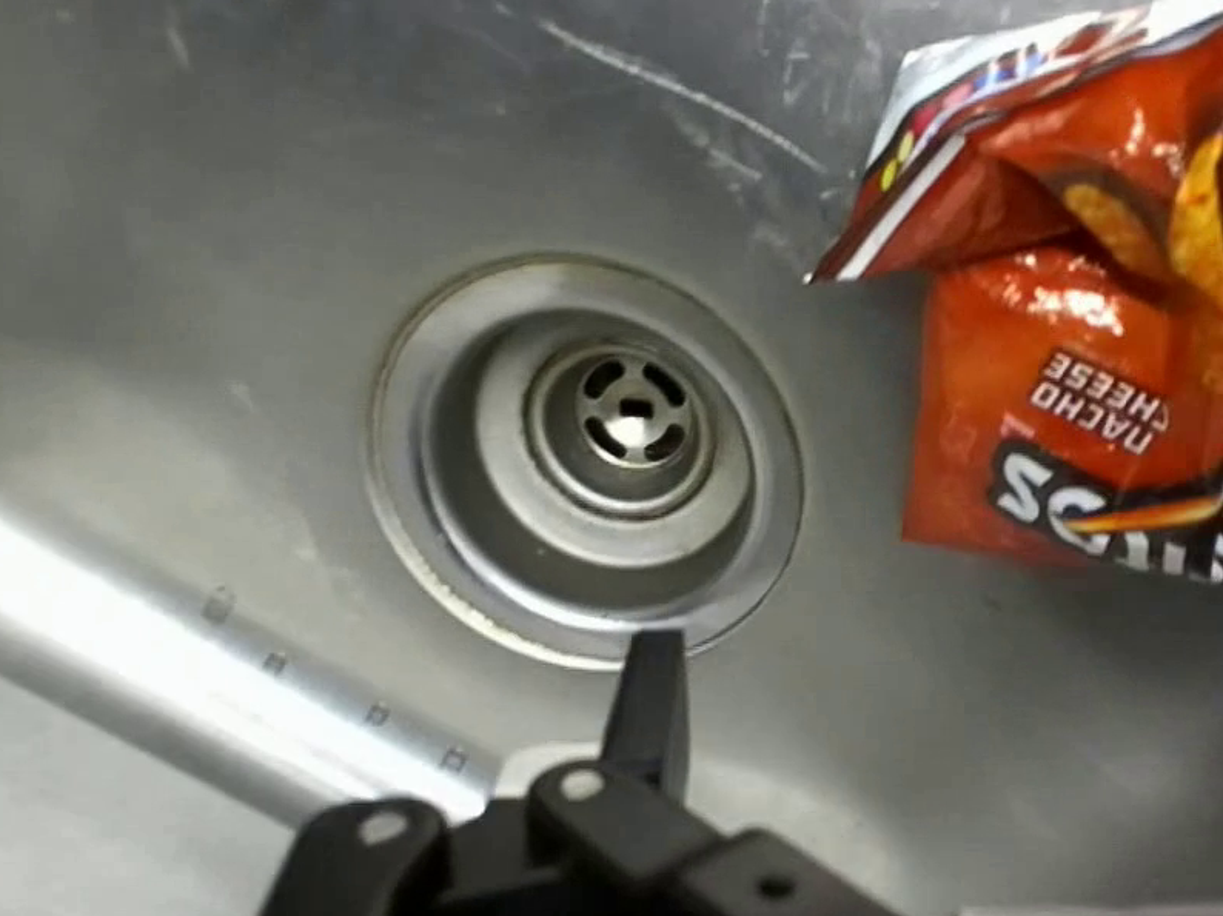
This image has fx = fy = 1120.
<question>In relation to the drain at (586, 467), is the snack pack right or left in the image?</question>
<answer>right</answer>
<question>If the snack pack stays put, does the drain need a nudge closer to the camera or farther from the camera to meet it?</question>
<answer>closer</answer>
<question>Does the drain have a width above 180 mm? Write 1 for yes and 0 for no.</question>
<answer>0</answer>
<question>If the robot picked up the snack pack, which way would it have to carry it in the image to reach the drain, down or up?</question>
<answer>down</answer>
